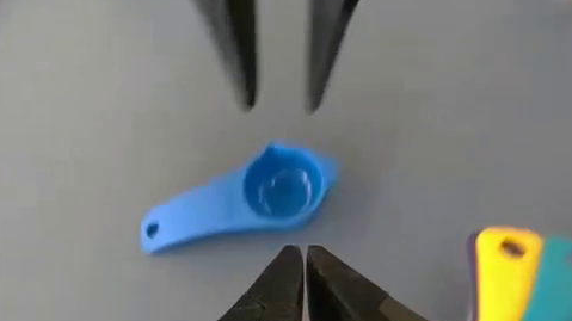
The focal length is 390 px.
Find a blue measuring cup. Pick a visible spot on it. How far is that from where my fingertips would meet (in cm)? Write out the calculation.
Where the fingertips would meet: pixel (304, 262), depth ≈ 11.0 cm
Blue measuring cup: pixel (241, 198), depth ≈ 23.6 cm
Forward = object depth - fingertip depth = 23.6 - 11.0 = 12.6 cm
Right of the fingertips ≈ -2.6 cm
Down from the fingertips ≈ -1.7 cm
Distance = √(forward² + right² + down²) = √(12.6² + (-2.6)² + (-1.7)²) = 13.0 cm
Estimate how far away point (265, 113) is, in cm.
28.0
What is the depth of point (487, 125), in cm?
24.6
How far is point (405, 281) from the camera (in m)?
0.217
